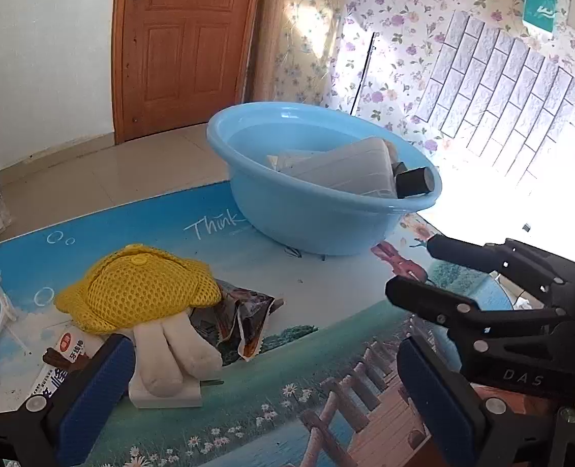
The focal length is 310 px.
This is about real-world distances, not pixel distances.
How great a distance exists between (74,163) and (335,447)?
1662 mm

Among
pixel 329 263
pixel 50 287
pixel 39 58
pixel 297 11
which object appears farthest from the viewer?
pixel 297 11

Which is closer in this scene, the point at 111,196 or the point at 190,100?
the point at 111,196

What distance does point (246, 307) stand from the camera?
0.202 m

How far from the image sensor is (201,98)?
5.708 ft

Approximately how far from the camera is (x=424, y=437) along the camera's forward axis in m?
0.178

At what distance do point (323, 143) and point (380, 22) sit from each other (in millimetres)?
1290

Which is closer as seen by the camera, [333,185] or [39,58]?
[333,185]

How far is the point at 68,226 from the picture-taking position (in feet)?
0.907

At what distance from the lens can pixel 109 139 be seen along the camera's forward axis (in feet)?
4.720

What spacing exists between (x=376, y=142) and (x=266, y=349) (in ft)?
0.625

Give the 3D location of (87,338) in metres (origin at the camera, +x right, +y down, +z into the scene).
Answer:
(-0.114, 0.060, 0.145)

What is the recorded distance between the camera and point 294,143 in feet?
1.361

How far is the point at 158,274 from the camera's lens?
0.178 m

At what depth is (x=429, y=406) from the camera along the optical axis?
0.253ft

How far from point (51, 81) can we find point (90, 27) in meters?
0.314

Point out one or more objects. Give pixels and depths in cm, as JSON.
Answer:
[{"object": "cream plush toy", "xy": [177, 354], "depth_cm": 15.7}, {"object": "white block", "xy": [167, 397], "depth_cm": 14.9}]

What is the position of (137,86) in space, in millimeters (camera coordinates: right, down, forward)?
(-779, -793, 1385)
